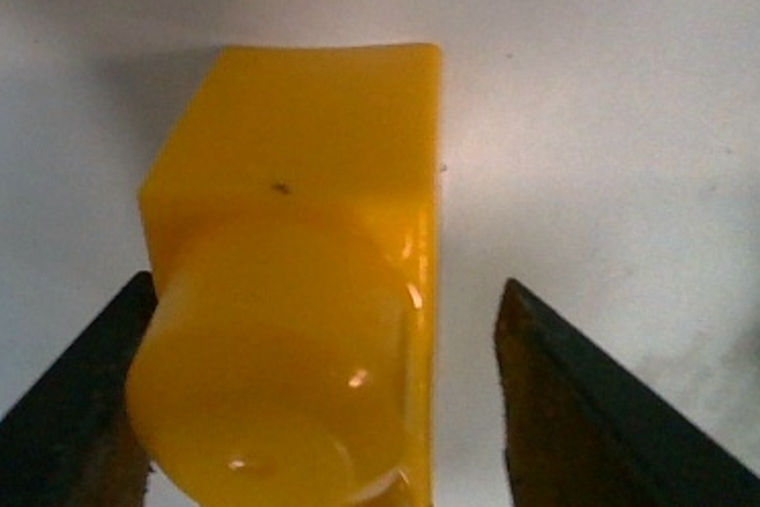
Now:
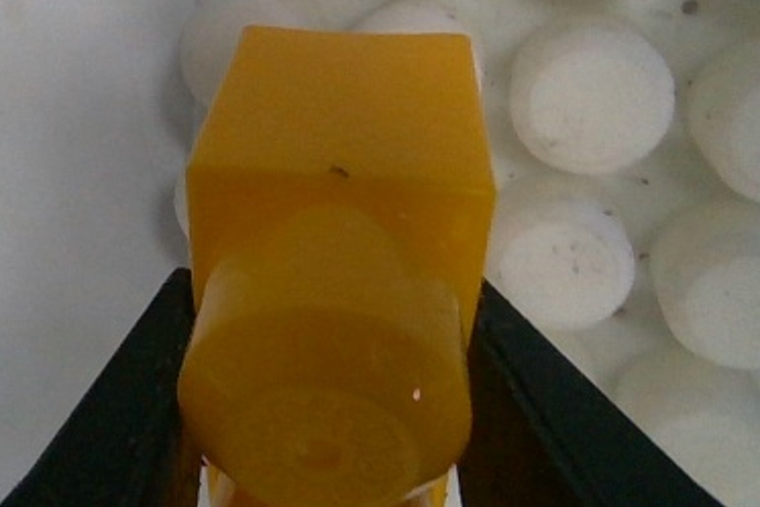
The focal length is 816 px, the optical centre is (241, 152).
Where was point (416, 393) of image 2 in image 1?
moved
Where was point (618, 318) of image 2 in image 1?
out of view
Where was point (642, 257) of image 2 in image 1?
out of view
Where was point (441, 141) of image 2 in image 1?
moved
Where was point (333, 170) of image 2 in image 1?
moved
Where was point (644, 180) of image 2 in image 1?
out of view
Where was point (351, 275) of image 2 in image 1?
moved
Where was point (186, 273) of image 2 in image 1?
on the gripper
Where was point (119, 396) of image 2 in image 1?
on the gripper
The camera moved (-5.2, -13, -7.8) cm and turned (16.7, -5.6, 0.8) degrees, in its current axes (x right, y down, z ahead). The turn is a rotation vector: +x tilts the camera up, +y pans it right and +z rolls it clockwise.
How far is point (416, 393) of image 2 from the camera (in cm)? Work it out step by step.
Same point in image 1: it moved, so can't triangulate
Depth ≈ 7.0 cm
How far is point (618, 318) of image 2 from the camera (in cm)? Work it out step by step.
Same point in image 1: out of view, so can't triangulate
Depth ≈ 16.6 cm
